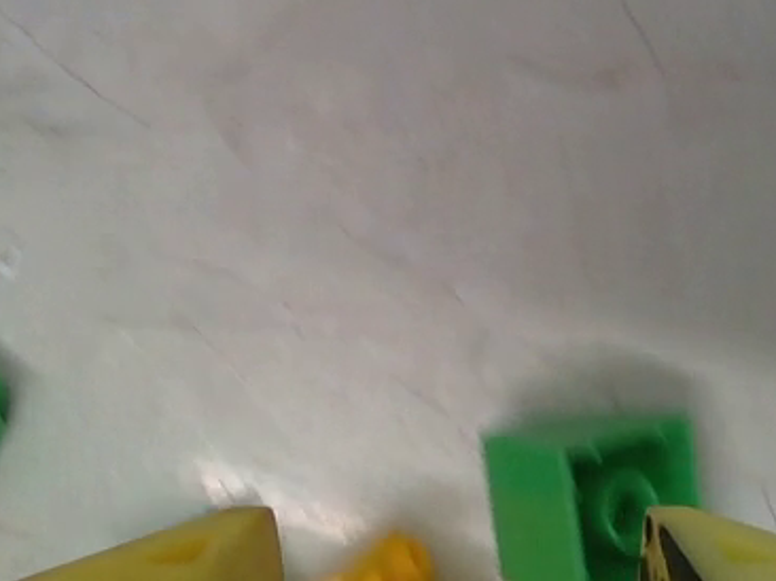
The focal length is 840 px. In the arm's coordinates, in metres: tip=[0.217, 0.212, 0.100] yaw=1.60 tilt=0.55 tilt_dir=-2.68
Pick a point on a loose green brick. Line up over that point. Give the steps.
Loose green brick: at (594, 512)
Going straight down, the gripper lands at: (545, 436)
Error right in the picture ≈ 0.010 m
Error up in the picture ≈ -0.014 m
Picture right, in the arm's axes = (cos(yaw), sin(yaw)) = (cos(1.60), sin(1.60)) = (-0.029, 1.000)
Picture up, in the arm's axes = (-sin(yaw), cos(yaw)) = (-1.000, -0.029)
Move = error right × picture right + error up × picture up = 0.010 × (-0.029, 1.000) + (-0.014) × (-1.000, -0.029) = (0.014, 0.010) m
Target = tip + move = (0.217, 0.212) + (0.014, 0.010) = (0.231, 0.222) m
Distance to move = √(0.014² + 0.010²) = 0.017 m
Lined up to begin with (within 0.02 m)? 0.017 < 0.02, so yes
